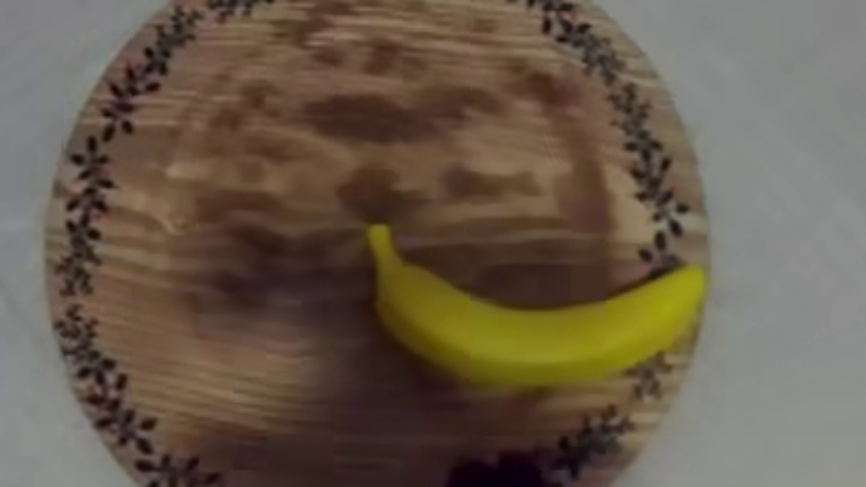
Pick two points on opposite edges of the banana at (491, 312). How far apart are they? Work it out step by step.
Physical size ≈ 12.5 cm
Edges: (377, 298), (680, 336)
Size in pixels = √((680 - 377)² + (336 - 298)²) = 305 px
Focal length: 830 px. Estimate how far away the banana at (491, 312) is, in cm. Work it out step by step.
Distance from the camera = focal length · physical size / size in pixels = 830 · 12.5 / 305 = 34.0 cm
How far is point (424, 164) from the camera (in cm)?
36.6
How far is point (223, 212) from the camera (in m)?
0.35
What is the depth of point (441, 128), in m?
0.37
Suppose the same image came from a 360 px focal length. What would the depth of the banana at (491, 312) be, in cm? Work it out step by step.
Distance from the camera = focal length · physical size / size in pixels = 360 · 12.5 / 305 = 14.8 cm
